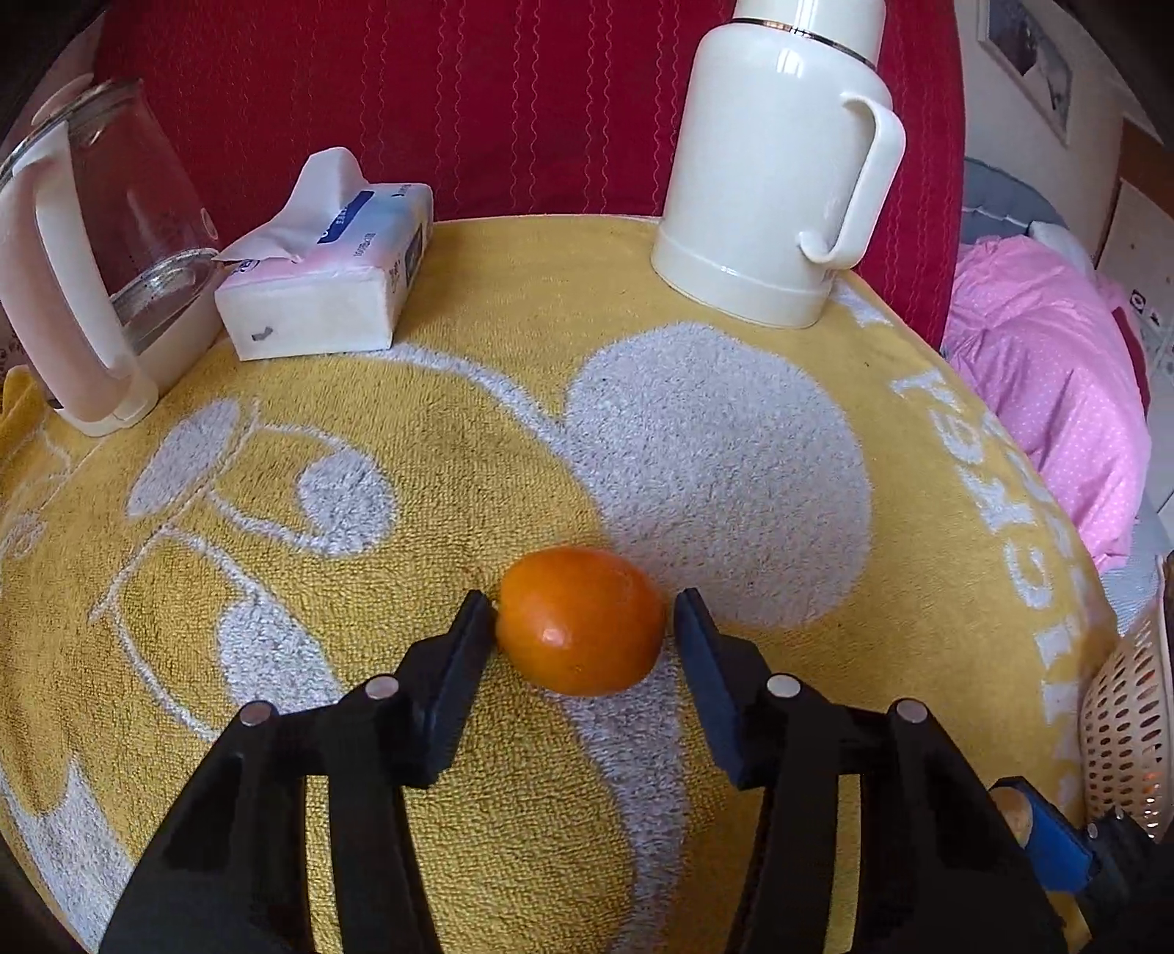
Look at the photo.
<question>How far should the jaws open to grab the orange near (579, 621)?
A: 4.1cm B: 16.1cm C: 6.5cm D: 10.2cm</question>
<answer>A</answer>
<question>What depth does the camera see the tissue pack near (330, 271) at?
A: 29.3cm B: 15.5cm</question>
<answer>B</answer>
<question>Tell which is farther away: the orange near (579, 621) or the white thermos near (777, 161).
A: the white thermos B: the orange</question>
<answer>A</answer>
